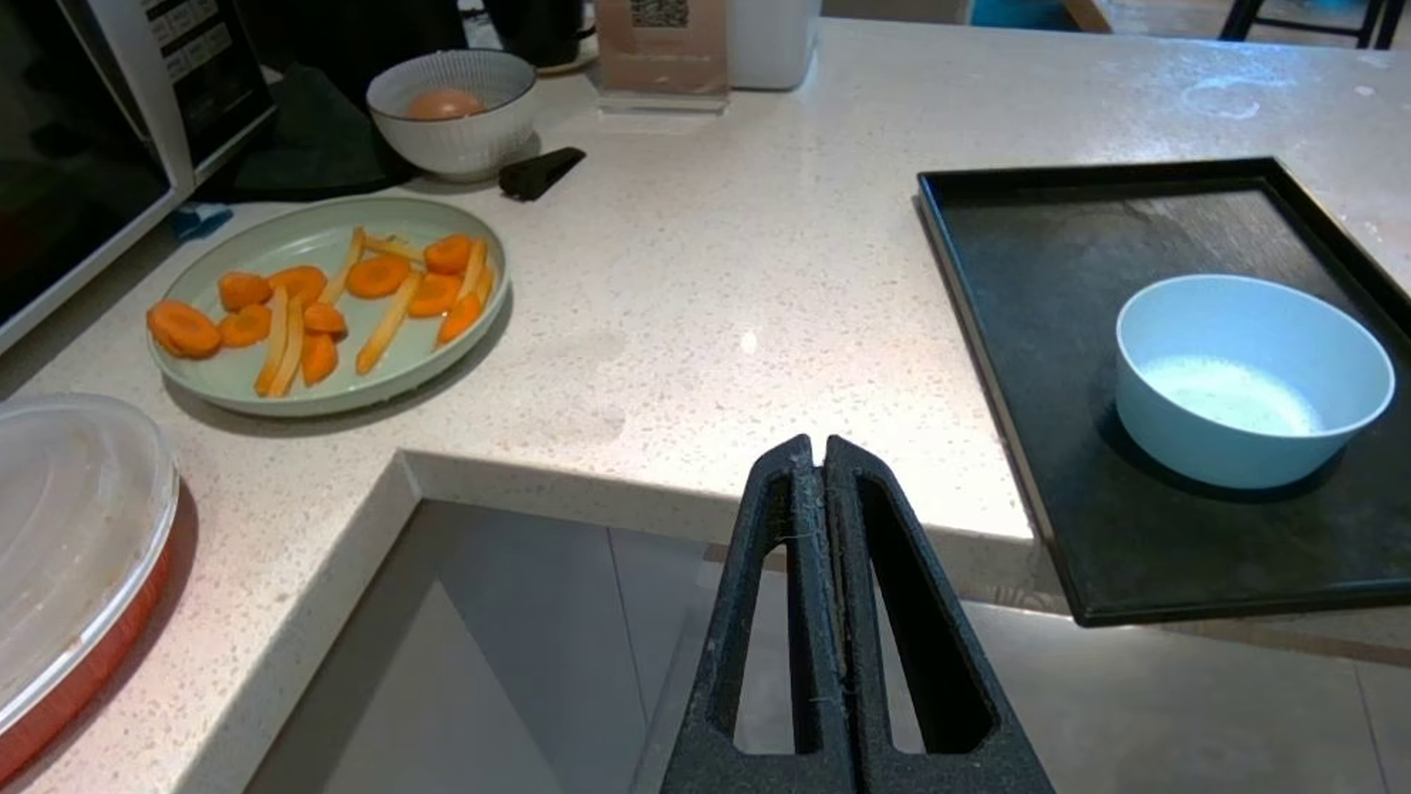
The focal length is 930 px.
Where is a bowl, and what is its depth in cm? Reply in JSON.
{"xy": [1253, 377], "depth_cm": 47.4}
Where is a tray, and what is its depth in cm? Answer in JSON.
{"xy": [1021, 276], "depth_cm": 54.7}
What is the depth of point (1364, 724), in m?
1.25
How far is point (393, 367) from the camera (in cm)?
49.3
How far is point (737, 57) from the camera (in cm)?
70.5
